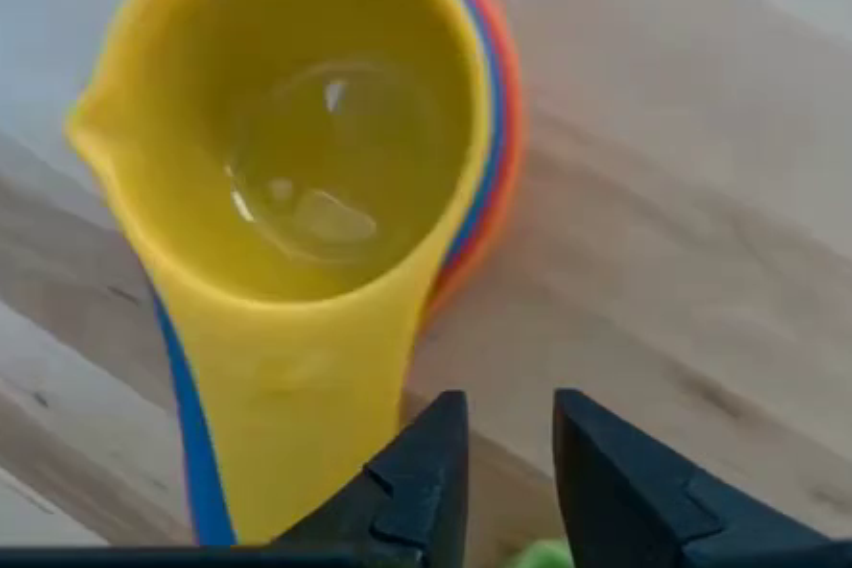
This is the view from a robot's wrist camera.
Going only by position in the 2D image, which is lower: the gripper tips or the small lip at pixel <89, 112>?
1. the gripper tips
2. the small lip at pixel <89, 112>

1.

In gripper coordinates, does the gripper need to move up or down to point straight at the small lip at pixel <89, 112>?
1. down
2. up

2.

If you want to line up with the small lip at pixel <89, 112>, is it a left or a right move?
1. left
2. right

1.

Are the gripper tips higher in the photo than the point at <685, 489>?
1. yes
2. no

1.

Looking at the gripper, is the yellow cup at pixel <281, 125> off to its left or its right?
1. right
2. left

2.

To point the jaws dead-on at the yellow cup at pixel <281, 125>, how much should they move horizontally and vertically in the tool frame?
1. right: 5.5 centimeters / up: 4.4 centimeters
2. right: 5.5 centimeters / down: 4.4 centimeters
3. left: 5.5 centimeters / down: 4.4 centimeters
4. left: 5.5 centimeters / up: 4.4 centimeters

4.

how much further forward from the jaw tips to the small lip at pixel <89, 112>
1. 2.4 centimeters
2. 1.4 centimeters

1.

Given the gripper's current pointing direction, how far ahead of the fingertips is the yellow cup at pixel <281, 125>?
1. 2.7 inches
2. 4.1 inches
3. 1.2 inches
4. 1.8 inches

1.

